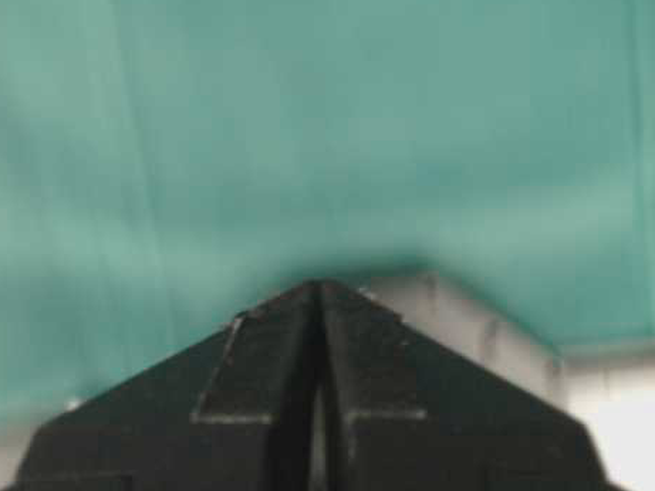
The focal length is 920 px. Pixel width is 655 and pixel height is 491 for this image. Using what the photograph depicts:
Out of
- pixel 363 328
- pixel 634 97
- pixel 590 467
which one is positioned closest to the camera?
pixel 590 467

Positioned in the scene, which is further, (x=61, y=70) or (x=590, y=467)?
(x=61, y=70)

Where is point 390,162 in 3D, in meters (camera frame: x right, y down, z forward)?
(0.030, -0.040, 0.448)

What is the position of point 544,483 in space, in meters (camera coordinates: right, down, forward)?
(0.019, 0.021, 0.079)

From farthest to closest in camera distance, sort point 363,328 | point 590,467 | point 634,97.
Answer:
point 634,97
point 363,328
point 590,467

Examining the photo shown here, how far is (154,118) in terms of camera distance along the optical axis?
0.45 metres

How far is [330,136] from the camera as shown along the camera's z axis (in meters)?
0.45

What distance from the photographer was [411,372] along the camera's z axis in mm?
104

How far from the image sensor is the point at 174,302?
469 millimetres

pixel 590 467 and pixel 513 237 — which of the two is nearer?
pixel 590 467

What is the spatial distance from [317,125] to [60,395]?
19.7cm

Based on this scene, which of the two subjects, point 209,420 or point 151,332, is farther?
point 151,332

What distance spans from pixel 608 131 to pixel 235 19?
18.4 cm

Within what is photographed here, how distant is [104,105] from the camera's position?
44.7 centimetres

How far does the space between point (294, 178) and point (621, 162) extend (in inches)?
6.18

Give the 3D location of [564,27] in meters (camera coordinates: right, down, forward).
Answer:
(0.110, -0.101, 0.431)

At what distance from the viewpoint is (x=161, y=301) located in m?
0.47

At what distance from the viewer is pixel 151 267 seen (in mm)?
465

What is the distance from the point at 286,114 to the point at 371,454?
1.203 ft

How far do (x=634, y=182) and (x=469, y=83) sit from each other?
93 mm

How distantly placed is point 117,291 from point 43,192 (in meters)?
0.06

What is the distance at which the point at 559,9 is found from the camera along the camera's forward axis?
1.407 feet

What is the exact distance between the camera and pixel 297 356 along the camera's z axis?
127 mm
